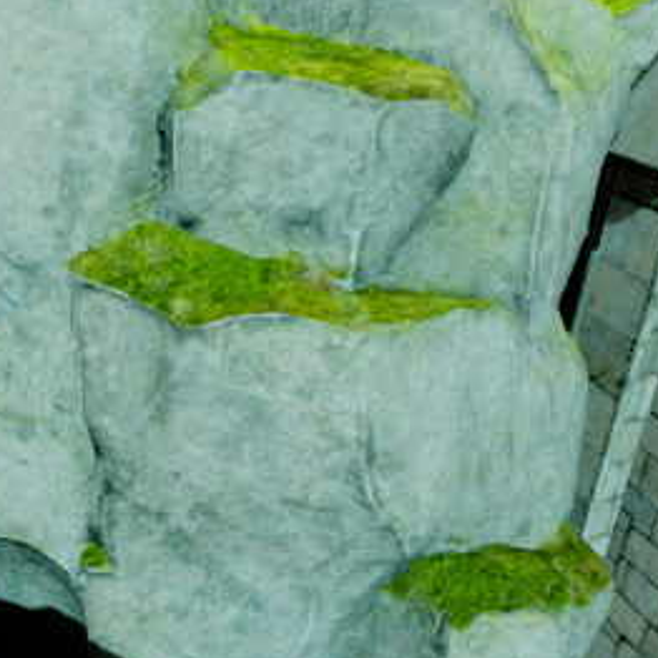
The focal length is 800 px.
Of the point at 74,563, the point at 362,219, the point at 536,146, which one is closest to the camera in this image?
the point at 362,219

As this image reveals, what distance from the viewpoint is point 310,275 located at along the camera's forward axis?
454 centimetres

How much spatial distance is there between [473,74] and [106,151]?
2295 millimetres

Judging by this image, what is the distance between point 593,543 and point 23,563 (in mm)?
4604

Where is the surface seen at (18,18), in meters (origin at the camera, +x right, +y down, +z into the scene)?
(-1.79, -1.81, 4.49)

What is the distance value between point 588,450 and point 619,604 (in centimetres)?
144

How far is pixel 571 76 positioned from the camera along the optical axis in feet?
16.5

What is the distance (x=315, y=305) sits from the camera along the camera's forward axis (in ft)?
14.0

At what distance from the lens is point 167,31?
4651mm

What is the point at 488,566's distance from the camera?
4950 mm

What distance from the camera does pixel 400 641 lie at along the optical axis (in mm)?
4992

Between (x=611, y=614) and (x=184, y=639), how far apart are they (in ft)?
13.2

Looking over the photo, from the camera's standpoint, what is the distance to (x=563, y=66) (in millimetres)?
5031

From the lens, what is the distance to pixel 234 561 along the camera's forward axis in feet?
15.8

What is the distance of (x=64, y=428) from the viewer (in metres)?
5.15

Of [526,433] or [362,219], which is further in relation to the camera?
[526,433]

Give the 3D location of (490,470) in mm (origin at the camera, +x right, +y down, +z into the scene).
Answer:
(1054, 890, 5328)

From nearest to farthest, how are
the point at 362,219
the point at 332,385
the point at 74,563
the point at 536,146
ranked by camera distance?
the point at 332,385, the point at 362,219, the point at 536,146, the point at 74,563

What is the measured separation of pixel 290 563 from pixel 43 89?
313cm

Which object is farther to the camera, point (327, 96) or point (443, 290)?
point (443, 290)

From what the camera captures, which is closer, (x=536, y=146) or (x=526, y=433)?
(x=536, y=146)

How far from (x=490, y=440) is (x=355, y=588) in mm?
1239

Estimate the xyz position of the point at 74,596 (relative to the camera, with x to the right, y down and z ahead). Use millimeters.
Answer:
(-1744, 1798, 5724)
